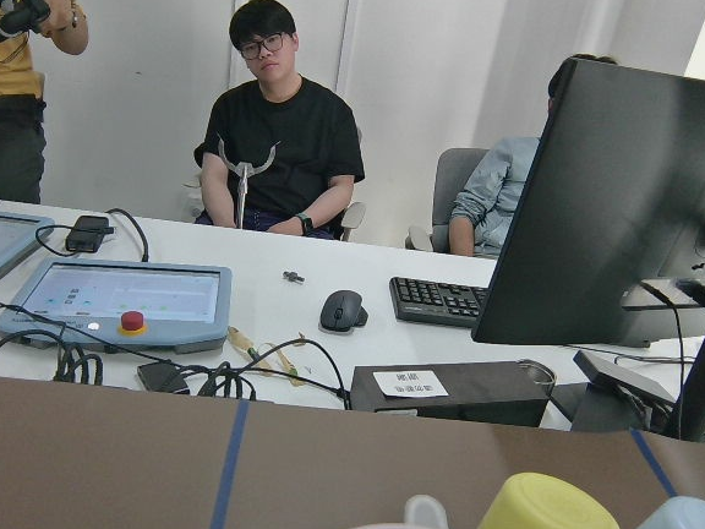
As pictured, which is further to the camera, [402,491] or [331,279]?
[331,279]

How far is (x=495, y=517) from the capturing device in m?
0.275

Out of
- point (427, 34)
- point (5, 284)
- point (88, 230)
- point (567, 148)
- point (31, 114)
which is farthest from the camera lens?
point (427, 34)

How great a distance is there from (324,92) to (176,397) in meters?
1.448

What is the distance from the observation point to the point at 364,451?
51.0cm

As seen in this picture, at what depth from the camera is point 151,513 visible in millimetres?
416

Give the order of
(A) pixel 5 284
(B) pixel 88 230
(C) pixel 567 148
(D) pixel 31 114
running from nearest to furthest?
(C) pixel 567 148 < (A) pixel 5 284 < (B) pixel 88 230 < (D) pixel 31 114

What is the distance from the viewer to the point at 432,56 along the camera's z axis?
2.259 metres

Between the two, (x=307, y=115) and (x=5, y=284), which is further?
(x=307, y=115)

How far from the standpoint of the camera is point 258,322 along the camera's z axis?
0.874 m

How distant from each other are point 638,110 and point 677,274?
0.771ft

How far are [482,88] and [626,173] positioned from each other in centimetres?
186.3

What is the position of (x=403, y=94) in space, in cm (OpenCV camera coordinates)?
(20.7, -69.1, 231.3)

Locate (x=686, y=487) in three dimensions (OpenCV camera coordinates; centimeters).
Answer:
(31.0, 20.8, 53.1)

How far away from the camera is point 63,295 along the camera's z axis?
805mm

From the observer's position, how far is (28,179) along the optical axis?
1.390 metres

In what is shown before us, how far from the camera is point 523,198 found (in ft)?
1.870

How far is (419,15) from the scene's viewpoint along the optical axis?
7.178 feet

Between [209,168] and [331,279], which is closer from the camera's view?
[331,279]

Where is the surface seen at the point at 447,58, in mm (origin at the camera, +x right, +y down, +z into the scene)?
(377, -821, 2262)

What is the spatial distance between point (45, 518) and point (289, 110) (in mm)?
1523

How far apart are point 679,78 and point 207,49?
6.465ft

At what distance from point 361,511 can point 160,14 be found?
2157 mm
